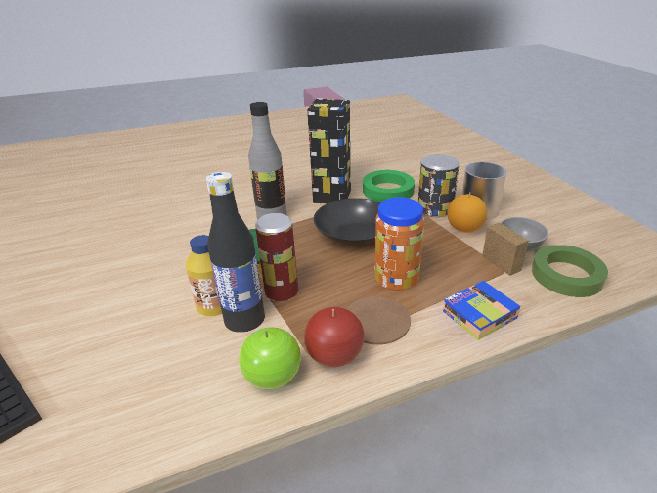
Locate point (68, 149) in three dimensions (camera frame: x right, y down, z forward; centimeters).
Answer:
(-68.4, -25.7, 129.6)

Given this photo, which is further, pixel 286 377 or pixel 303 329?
pixel 303 329

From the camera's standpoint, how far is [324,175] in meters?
0.963

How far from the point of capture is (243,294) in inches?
25.74

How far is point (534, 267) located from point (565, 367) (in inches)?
37.66

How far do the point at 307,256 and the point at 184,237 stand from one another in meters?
0.247

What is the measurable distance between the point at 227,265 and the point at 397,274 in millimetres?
261

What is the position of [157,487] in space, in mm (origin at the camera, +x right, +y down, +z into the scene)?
(-182, 258, 517)

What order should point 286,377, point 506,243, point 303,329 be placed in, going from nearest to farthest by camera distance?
point 286,377 → point 303,329 → point 506,243

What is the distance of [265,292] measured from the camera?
29.27 inches

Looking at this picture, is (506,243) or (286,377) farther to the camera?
(506,243)

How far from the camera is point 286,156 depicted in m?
1.216

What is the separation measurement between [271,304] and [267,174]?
0.852 ft

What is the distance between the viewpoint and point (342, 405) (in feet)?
1.884

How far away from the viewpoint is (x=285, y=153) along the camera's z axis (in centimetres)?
123.8

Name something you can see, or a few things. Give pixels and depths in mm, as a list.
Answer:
- coaster (381, 319): 691 mm
- mug (485, 186): 884 mm
- can (277, 256): 687 mm

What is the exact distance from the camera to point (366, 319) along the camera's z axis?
2.273 ft

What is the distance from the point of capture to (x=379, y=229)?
2.311 feet
